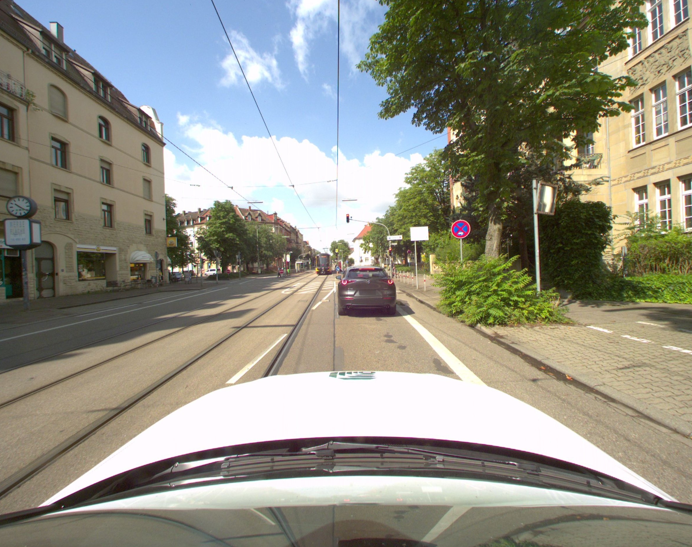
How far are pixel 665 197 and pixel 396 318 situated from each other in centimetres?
1340

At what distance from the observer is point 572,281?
30.0 ft

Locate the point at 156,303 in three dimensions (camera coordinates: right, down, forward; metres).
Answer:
(-10.65, 1.62, 16.10)

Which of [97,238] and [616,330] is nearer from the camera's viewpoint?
[616,330]

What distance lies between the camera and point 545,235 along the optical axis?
379 inches

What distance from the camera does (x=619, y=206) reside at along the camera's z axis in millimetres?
13464

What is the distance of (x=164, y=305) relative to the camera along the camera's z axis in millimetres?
14320

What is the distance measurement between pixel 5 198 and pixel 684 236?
31301 millimetres

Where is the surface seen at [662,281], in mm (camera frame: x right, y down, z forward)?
(9381, 235, 8343)

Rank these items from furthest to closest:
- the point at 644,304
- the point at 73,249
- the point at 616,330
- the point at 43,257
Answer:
the point at 73,249 > the point at 43,257 > the point at 644,304 > the point at 616,330

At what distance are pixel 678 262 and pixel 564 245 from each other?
5.89 m

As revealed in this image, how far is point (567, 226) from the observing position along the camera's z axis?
8.76 metres

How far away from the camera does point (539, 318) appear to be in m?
6.58

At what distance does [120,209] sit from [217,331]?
81.1ft

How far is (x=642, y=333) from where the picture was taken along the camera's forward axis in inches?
206

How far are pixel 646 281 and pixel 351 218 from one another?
21934mm

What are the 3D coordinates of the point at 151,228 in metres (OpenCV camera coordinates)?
(-19.60, -4.48, 28.58)

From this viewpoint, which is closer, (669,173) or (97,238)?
(669,173)

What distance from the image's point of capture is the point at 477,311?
21.7 feet

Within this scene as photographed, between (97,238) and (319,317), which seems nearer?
(319,317)

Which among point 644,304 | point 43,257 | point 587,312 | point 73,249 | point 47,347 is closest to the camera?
point 47,347

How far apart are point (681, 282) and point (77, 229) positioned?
103ft

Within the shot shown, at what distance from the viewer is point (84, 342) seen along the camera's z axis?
664 centimetres
